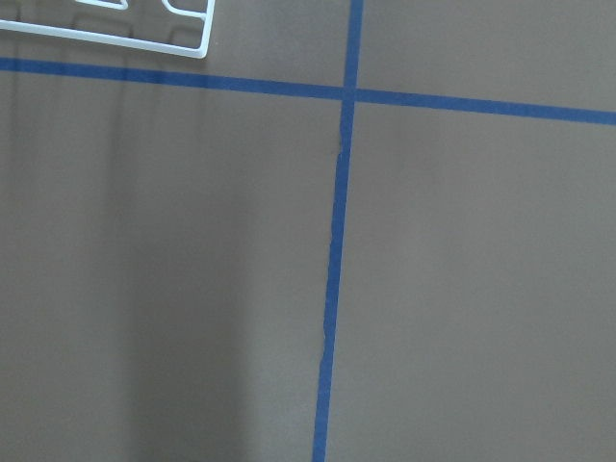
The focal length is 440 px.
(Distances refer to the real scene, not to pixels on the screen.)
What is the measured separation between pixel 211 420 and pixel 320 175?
0.20 m

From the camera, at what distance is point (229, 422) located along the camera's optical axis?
0.34 metres

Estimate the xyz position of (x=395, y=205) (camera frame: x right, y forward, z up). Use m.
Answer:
(0.066, 0.340, 0.018)

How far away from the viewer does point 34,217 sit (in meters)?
0.33

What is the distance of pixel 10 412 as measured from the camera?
1.096 ft

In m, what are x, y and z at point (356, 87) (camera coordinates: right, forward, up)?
(0.036, 0.338, 0.108)

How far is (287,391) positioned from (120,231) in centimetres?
17.5

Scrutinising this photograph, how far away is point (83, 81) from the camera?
0.33 meters

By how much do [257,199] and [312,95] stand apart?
3.51 inches

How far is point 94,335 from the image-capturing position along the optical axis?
33.5 cm

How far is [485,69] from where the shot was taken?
340 millimetres

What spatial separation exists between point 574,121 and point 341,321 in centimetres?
23.7

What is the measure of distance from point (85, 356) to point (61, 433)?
0.06 m

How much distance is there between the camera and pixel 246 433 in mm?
340

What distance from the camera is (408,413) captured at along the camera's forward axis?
34.2 centimetres

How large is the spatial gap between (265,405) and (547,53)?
0.35 metres

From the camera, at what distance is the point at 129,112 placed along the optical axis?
13.13 inches

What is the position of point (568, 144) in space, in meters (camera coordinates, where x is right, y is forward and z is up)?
(0.200, 0.342, 0.065)
